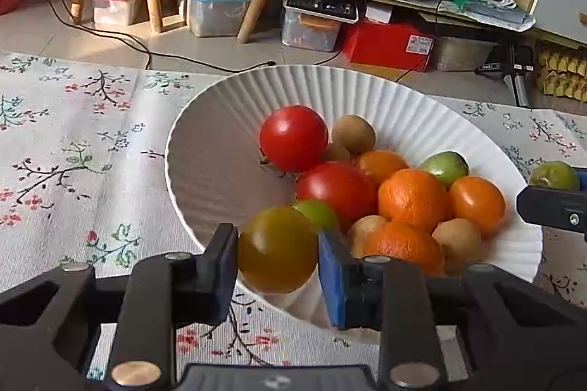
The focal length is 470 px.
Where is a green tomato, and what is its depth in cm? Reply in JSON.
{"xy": [278, 245], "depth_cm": 14.2}
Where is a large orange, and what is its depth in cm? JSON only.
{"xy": [411, 197], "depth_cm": 22.8}
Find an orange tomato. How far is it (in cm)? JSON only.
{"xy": [479, 202], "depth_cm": 22.9}
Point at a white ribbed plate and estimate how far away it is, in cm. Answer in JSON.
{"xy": [218, 182], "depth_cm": 23.7}
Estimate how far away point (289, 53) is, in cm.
120.0
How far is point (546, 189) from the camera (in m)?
0.20
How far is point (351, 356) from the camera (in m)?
0.20
